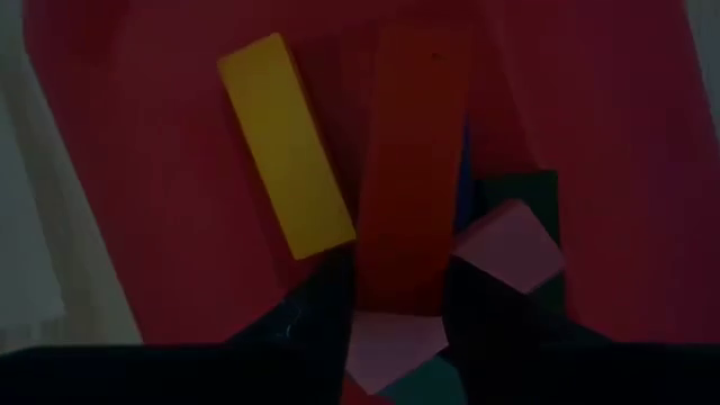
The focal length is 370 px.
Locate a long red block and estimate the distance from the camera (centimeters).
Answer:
(407, 169), 9.4 centimeters

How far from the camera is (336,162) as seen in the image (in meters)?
0.13

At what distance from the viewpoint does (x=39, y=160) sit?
151 mm

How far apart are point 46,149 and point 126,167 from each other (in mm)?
37

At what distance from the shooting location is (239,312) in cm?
14.4

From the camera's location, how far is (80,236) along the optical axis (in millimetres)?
153

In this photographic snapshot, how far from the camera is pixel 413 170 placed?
9.3 cm

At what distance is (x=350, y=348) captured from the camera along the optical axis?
110 millimetres

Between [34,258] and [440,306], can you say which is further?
[34,258]

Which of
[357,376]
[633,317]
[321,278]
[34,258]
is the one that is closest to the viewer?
[321,278]

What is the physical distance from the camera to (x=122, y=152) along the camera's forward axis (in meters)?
0.15

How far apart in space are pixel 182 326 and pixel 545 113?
6.37 inches

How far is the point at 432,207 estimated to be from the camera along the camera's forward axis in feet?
0.31

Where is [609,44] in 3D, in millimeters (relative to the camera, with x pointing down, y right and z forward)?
(-55, 85, 125)

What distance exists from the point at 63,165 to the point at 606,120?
0.21m

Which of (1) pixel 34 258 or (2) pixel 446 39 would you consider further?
(1) pixel 34 258

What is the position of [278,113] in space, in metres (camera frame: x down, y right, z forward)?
(-0.030, -0.028, 0.121)

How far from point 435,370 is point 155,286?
0.377 feet
